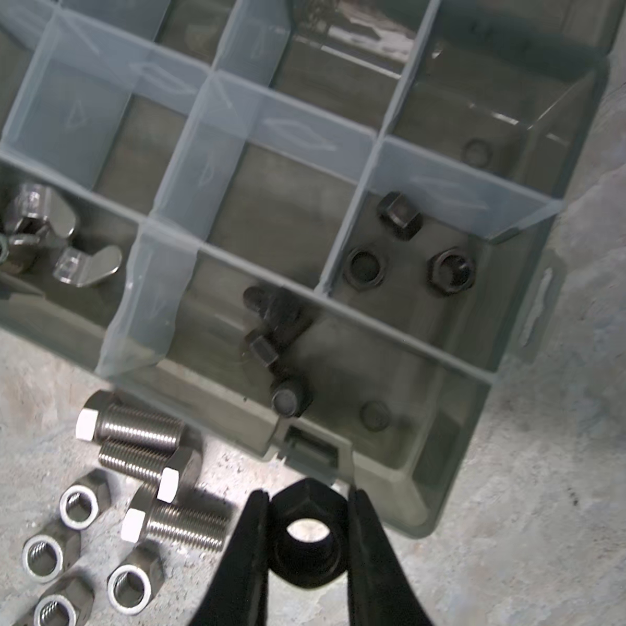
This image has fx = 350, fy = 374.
**To keep the silver screw at (106, 420) from colliding with the black nut at (402, 218), which sideways direction in the image should it not be moved, right or left?**
Right.

**Swiping the black nut at (402, 218) toward the gripper: right or left, from the camera's view?**
Left.

**Compared with the left side of the image, does the right side show more or less of the silver screw at (106, 420)?**
Less.

